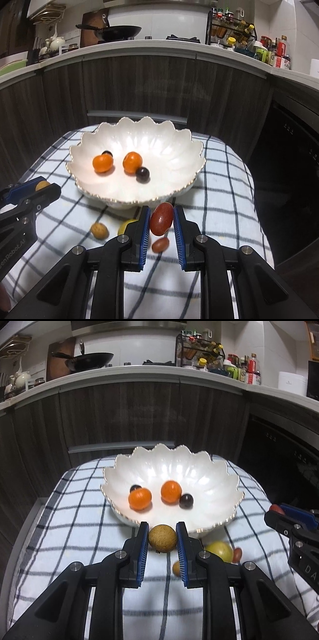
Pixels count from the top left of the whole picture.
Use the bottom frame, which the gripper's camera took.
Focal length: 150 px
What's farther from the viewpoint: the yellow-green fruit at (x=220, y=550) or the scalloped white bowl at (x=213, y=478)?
scalloped white bowl
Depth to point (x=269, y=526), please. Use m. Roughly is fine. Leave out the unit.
0.12
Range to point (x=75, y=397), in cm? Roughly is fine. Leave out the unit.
56
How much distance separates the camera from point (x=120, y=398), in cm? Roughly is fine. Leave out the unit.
61
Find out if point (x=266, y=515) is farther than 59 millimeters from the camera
yes
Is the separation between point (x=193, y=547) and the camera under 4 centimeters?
no
